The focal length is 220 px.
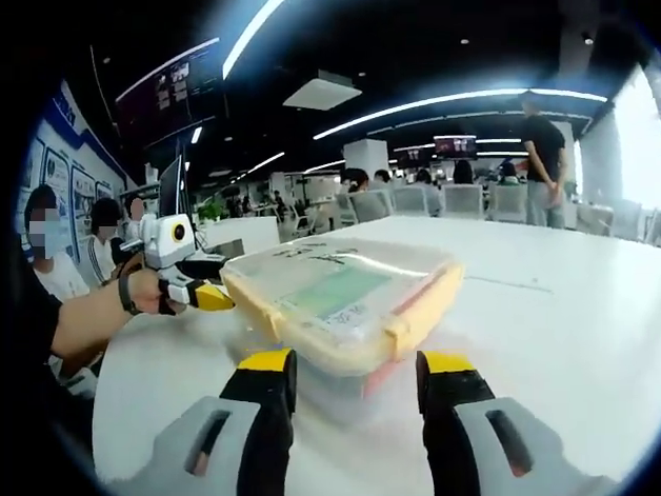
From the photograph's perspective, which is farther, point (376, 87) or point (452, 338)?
point (376, 87)

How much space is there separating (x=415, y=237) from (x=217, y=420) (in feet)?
2.148

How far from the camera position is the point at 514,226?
0.617 metres

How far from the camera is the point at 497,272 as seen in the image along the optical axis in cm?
31.8

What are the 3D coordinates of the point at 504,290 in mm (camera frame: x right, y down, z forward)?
(260, 63, 256)

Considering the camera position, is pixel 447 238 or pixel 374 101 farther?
pixel 374 101

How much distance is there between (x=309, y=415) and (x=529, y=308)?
0.289m

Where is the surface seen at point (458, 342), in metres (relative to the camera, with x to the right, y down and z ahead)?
(0.129, 0.098, 0.187)

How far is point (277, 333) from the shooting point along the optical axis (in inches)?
5.24

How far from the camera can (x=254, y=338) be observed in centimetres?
25.1

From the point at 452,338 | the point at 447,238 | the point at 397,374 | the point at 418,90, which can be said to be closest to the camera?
the point at 397,374

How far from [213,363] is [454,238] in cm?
63.3

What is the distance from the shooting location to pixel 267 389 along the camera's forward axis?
71 millimetres

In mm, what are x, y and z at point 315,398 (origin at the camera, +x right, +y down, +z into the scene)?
(-16, 126, 156)

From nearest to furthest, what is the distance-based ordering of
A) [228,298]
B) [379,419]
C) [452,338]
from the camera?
[379,419], [452,338], [228,298]

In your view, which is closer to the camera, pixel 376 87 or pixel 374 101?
pixel 376 87

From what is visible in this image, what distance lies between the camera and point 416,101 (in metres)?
3.192

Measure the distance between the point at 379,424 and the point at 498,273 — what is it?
336 mm

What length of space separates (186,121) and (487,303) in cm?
105.5

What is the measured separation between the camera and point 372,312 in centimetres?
12.2

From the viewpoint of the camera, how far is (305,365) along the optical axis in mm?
197

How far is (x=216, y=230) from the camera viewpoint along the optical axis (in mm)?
1873

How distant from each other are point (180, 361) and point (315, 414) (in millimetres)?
186
